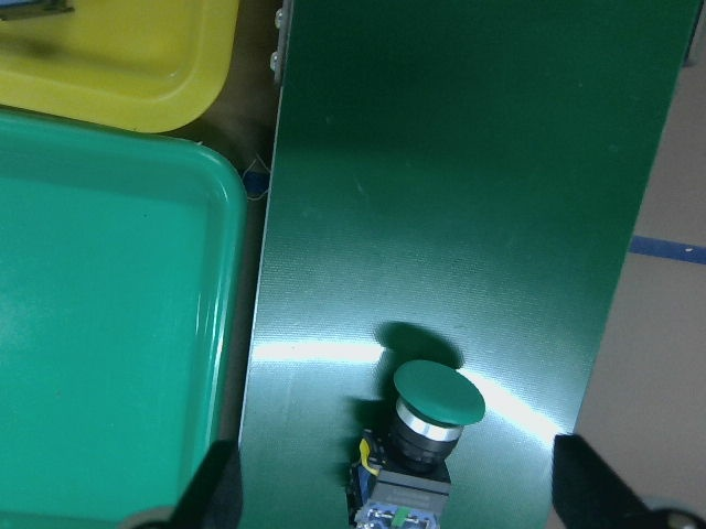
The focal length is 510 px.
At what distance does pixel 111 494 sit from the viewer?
299 mm

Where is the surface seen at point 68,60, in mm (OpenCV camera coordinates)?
(-131, -94, 234)

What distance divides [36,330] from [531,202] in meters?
0.253

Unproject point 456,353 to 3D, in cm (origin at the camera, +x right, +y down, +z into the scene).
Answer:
(4.3, 3.8, 21.8)

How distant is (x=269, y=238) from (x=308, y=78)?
0.200 feet

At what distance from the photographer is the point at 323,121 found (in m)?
0.190

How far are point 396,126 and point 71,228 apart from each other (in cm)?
17.4

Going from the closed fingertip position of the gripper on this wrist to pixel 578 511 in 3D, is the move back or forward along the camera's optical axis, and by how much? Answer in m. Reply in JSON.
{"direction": "back", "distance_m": 0.033}

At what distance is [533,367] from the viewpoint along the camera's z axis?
0.727ft

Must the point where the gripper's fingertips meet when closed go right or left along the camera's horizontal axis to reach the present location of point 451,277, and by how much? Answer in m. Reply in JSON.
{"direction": "right", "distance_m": 0.028}

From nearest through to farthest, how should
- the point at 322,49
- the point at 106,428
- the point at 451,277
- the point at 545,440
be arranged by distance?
the point at 322,49 → the point at 451,277 → the point at 545,440 → the point at 106,428

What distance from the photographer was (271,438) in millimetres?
223

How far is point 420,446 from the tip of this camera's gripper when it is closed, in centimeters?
4.9

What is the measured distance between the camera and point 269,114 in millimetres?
254

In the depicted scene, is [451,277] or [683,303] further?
[683,303]

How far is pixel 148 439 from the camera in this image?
0.958 ft

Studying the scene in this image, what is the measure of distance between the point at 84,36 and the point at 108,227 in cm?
8.9

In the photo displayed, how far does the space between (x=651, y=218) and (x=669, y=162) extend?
31 mm

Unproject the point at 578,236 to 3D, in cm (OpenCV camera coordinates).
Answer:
(9.0, -1.1, 20.8)

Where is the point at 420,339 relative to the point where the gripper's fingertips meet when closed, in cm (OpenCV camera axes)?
(1.6, -2.6, 5.5)

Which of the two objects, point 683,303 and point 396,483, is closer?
point 396,483

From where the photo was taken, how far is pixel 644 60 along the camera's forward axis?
19.2 centimetres

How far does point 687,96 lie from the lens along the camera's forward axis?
0.886 ft

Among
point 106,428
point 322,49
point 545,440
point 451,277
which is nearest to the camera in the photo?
point 322,49

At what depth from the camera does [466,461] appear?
23.3 centimetres

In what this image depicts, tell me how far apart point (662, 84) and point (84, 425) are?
0.325 metres

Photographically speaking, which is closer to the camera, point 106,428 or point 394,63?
point 394,63
